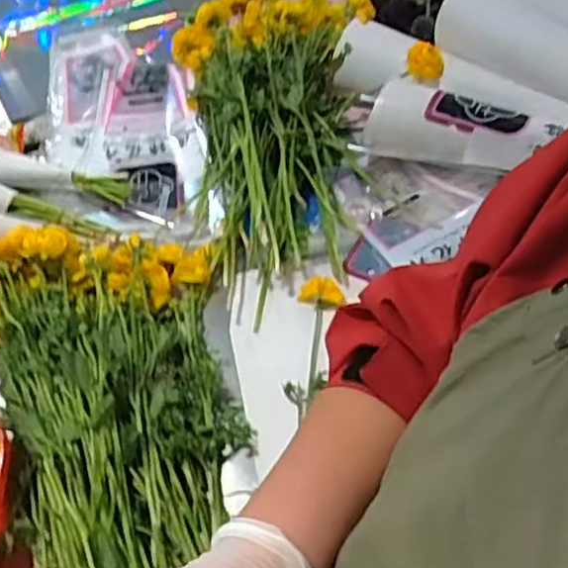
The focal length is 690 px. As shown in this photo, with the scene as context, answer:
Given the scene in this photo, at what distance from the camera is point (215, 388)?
30.50 inches

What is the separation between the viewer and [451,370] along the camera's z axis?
0.335 meters

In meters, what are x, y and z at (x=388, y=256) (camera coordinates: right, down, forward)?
(0.129, -0.033, 0.867)

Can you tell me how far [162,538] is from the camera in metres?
0.666

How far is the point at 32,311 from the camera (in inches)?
30.45

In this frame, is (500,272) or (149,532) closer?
(500,272)

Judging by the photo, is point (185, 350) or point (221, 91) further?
point (221, 91)

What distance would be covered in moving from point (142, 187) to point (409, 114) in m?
0.396

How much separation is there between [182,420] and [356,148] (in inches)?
17.76

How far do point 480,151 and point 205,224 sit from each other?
378 millimetres

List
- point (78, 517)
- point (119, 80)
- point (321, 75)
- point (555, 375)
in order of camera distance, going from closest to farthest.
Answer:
point (555, 375) < point (78, 517) < point (321, 75) < point (119, 80)

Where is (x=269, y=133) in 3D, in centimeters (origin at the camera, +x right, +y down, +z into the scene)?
(-2.1, -21.1, 97.0)

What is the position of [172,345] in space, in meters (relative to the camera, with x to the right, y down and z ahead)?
(-0.129, 0.072, 0.788)

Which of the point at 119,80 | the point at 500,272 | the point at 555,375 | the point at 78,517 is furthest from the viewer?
the point at 119,80

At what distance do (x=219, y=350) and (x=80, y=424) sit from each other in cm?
19.1

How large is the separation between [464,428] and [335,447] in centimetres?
11.8

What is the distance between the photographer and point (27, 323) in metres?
0.748

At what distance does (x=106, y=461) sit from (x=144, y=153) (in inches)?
21.65

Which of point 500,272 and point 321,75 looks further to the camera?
point 321,75

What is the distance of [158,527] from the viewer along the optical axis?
0.670 metres

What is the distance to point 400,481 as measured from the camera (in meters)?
0.295

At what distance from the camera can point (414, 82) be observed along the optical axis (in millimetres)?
952

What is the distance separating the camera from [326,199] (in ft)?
3.110
